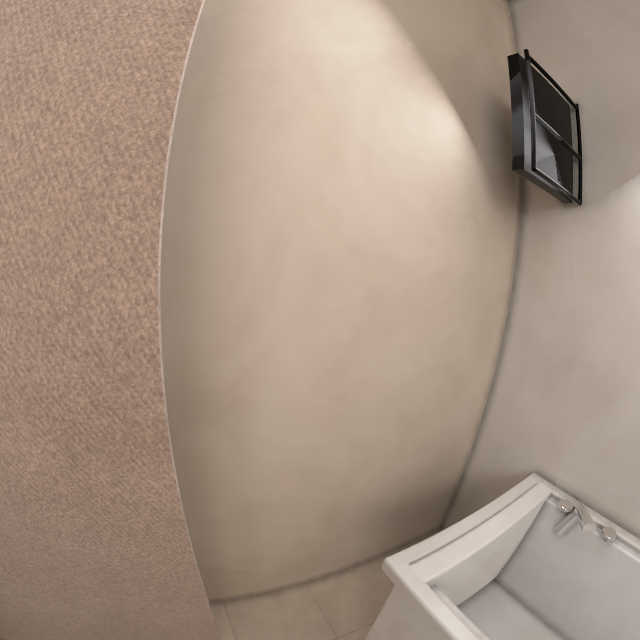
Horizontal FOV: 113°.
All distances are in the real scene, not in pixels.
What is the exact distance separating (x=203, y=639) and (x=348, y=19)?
184.4 cm

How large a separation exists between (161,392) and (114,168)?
1.058 ft

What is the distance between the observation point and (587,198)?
29.84 inches

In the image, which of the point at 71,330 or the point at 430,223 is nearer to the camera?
the point at 71,330

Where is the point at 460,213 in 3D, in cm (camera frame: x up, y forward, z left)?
(32.1, 88.1, -42.4)

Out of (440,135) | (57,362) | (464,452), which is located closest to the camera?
(57,362)

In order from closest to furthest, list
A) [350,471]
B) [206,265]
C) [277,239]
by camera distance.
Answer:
[206,265] < [277,239] < [350,471]

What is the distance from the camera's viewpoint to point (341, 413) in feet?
2.844

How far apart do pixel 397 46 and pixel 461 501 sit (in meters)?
1.775

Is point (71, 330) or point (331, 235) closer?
point (71, 330)

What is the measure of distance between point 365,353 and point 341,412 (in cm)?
17.7

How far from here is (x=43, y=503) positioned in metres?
0.368

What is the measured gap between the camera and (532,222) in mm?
974

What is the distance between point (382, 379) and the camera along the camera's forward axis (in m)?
0.899

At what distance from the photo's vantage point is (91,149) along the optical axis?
31.0cm

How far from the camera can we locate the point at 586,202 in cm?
76.4

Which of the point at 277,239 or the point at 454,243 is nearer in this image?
the point at 277,239

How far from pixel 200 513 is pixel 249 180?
2.834 feet

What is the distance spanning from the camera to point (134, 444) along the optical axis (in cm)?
43.0

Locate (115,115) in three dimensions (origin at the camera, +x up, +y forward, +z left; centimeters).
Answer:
(27.1, 31.0, 27.1)

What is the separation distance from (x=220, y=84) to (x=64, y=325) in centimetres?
54.9

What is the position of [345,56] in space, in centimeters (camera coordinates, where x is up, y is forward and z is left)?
(65.1, 61.6, -6.3)

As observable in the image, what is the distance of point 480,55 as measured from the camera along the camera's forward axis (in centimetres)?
77.9
